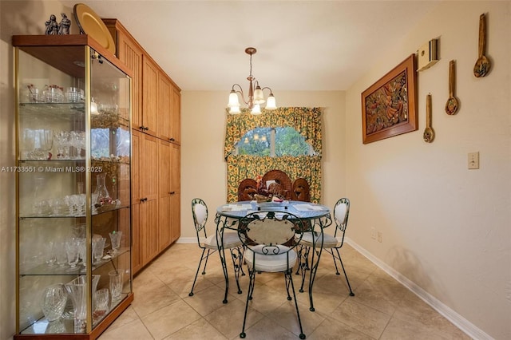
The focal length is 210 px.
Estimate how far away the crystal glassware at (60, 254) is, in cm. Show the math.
Endpoints: (58, 241), (62, 267)
Real span ≈ 19.2 cm
Span in pixels = √((62 - 58)² + (267 - 241)²) = 26 px
Distance = focal length × real span / span in pixels = 210 × 19.2 / 26 = 155.1 cm
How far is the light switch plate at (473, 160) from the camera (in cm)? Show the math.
Endpoints: (473, 152), (473, 169)
Real span ≈ 12.7 cm
Span in pixels = 169 - 152 = 17 px
Distance = focal length × real span / span in pixels = 210 × 12.7 / 17 = 156.9 cm
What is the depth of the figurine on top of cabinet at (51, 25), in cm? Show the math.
Endpoints: (51, 14), (51, 34)
Real span ≈ 14.5 cm
Span in pixels = 34 - 14 = 20 px
Distance = focal length × real span / span in pixels = 210 × 14.5 / 20 = 152.2 cm
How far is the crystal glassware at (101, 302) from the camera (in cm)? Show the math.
Endpoints: (101, 288), (101, 318)
Real span ≈ 23.2 cm
Span in pixels = 318 - 288 = 30 px
Distance = focal length × real span / span in pixels = 210 × 23.2 / 30 = 162.4 cm
